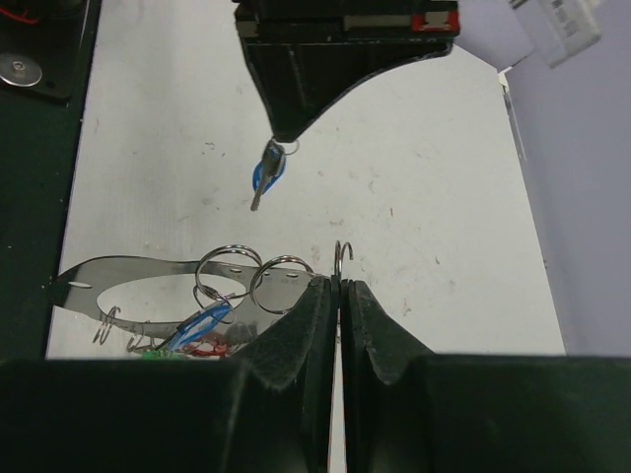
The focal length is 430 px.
### Distance of the surface at (186,355) from the lens? (Unit: centimetres)
approximately 35.2 cm

### distance camera the surface at (104,308)
(Unit: centimetres)
approximately 33.2 cm

### Could you check which is nearer to the camera, the surface at (78,54) or the surface at (452,145)?
the surface at (78,54)

### distance camera the surface at (108,222)
(Unit: centimetres)
approximately 35.4 cm

### What's the camera depth reading for the surface at (165,149)? (Unit: centimetres)
approximately 40.3 cm

